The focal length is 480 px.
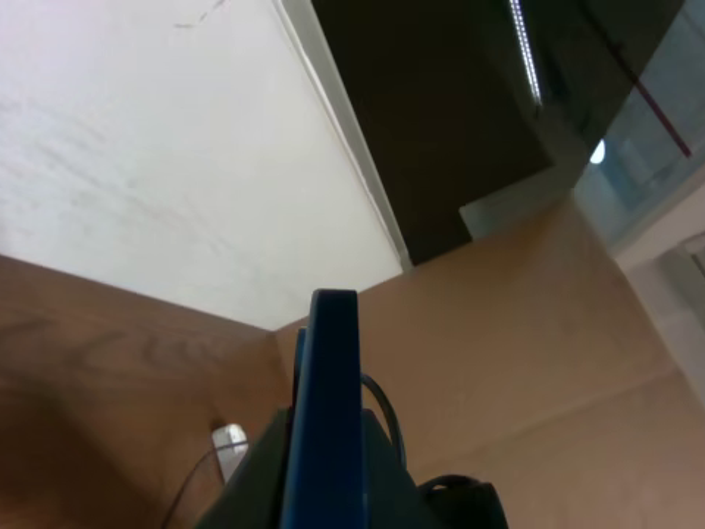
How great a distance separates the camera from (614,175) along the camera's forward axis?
305.1 centimetres

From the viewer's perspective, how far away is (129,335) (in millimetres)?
616

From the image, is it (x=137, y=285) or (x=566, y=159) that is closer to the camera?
(x=137, y=285)

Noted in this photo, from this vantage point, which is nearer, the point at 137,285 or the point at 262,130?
the point at 262,130

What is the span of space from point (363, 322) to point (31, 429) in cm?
76.5

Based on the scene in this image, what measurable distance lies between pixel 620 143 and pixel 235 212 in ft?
10.439

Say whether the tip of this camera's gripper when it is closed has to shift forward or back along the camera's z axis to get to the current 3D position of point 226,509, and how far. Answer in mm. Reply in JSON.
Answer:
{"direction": "back", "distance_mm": 38}

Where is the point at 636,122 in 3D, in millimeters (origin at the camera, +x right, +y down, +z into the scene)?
(1726, -863, 2968)

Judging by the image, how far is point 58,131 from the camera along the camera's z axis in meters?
0.356

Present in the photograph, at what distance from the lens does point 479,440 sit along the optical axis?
99.7 centimetres

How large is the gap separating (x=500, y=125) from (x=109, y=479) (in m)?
0.744

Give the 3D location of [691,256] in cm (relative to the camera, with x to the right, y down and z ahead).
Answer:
(201.6, -4.8, 292.4)

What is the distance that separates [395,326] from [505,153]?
0.437 metres

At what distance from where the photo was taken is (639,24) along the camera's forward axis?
695 mm

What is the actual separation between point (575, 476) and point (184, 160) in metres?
0.924

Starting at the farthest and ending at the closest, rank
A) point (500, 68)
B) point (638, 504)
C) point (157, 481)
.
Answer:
point (638, 504)
point (500, 68)
point (157, 481)

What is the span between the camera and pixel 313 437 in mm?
70

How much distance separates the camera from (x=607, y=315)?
0.981 metres

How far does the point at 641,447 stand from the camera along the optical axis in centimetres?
92.2

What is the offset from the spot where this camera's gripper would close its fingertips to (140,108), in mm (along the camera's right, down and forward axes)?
(-163, -158, 274)

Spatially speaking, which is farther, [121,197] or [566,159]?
[566,159]

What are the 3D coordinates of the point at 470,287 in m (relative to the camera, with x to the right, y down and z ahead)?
(0.258, 0.050, 1.064)

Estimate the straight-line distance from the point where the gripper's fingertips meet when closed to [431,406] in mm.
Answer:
992

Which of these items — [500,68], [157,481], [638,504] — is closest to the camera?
[157,481]

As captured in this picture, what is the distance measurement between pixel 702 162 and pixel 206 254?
5.710 feet

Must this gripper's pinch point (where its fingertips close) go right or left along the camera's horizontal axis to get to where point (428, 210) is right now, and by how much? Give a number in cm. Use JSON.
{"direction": "right", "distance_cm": 16.2}

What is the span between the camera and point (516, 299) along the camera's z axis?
103.4 centimetres
